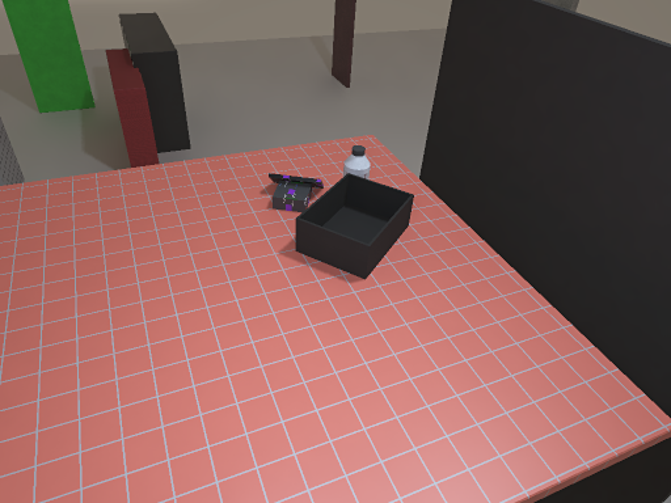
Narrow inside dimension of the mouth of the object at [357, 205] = 0.148 m
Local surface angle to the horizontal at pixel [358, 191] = 90 degrees
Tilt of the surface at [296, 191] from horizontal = 0 degrees
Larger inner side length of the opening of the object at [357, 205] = 0.202 m
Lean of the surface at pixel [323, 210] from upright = 0 degrees
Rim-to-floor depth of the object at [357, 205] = 0.075 m
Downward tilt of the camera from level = 38 degrees
